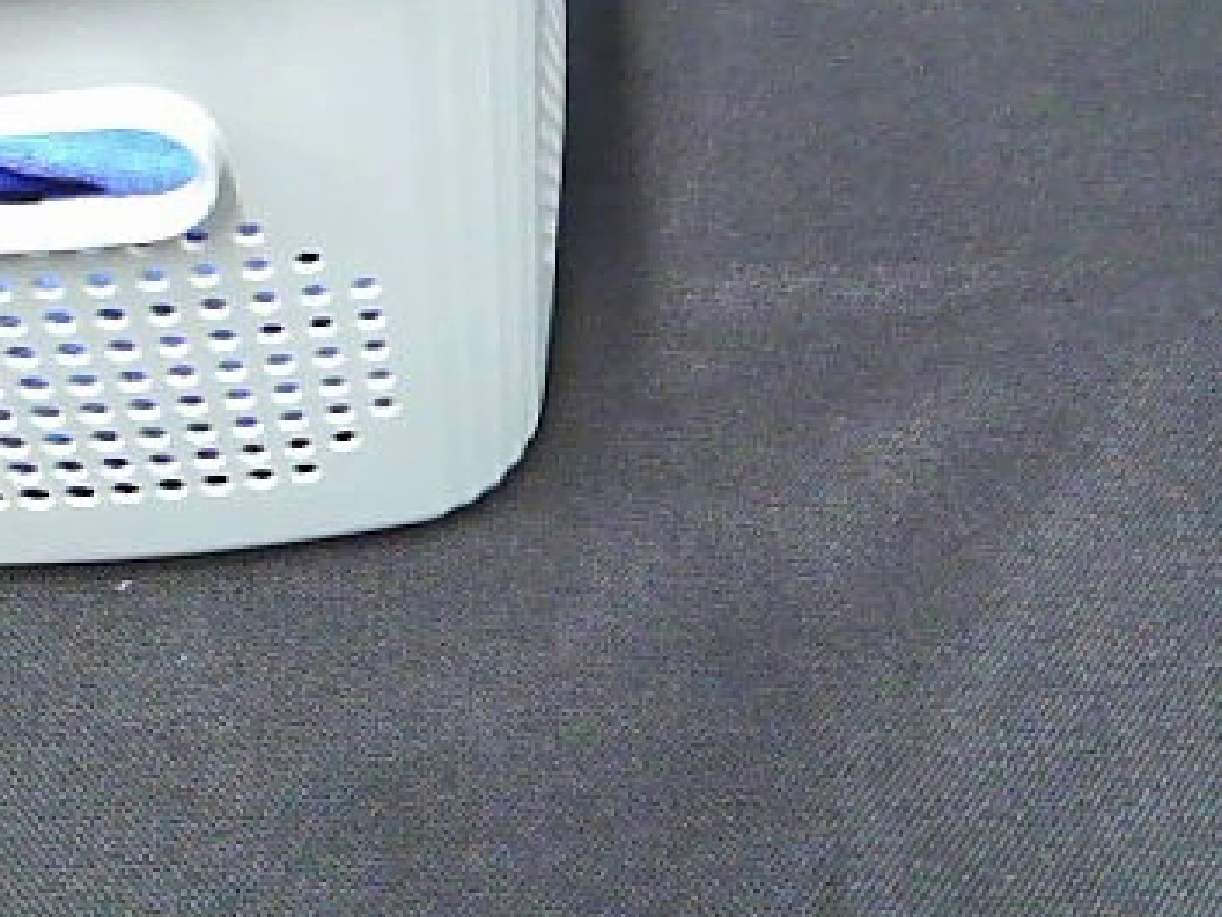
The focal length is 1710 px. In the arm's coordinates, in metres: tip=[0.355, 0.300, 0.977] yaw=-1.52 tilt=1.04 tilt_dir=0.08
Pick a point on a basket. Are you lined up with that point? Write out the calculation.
Basket: pixel (192, 317)
Going straight down, the gripper lands: below the image
Offset right in the image ≈ -0.085 m
Offset up in the image ≈ 0.177 m
Image right, in the arm's axes = (cos(yaw), sin(yaw)) = (cos(-1.52), sin(-1.52)) = (0.051, -0.999)
Image up, in the arm's axes = (-sin(yaw), cos(yaw)) = (0.999, 0.051)
Move = offset right · image right + offset up · image up = -0.085 · (0.051, -0.999) + 0.177 · (0.999, 0.051) = (0.172, 0.094) m
New position = tip + move = (0.355, 0.300) + (0.172, 0.094) = (0.527, 0.394) m
Length of the move = √(0.172² + 0.094²) = 0.196 m
Lined up (within 0.02 m)? 0.196 ≥ 0.02, so no
